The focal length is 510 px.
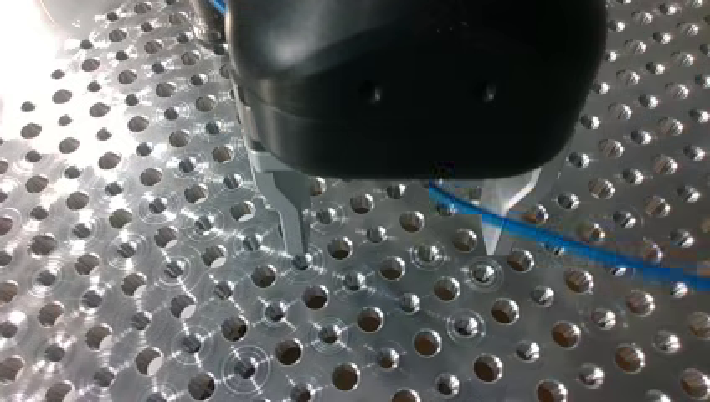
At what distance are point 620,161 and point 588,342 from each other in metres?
0.075

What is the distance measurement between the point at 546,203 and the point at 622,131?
4.8 cm

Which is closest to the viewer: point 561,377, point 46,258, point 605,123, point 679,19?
point 561,377

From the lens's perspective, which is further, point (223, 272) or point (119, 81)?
point (119, 81)

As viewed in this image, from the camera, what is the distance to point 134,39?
0.236m

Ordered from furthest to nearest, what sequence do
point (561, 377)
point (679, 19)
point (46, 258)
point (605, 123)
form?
point (679, 19)
point (605, 123)
point (46, 258)
point (561, 377)

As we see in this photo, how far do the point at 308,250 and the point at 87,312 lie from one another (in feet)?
0.255

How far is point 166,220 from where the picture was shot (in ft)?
0.625

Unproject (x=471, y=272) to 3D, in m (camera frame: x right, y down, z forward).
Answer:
(0.039, 0.019, 0.178)

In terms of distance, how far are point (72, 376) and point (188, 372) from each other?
37mm

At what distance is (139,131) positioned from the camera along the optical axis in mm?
212

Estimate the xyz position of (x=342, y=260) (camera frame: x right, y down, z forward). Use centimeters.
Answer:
(-0.7, 1.6, 18.1)

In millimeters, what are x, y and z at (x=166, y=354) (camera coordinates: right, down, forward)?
(-63, 45, 167)

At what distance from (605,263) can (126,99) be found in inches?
7.93

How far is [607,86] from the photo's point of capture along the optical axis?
0.711ft

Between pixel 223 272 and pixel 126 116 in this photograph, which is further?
pixel 126 116

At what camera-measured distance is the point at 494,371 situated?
0.165 meters

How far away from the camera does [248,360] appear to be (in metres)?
0.165

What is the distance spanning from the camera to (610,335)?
166 millimetres

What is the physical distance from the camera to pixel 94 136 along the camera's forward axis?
0.210 m

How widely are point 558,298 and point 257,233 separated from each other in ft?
0.354

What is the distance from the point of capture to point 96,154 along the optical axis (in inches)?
8.10

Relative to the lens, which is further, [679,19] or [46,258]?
[679,19]
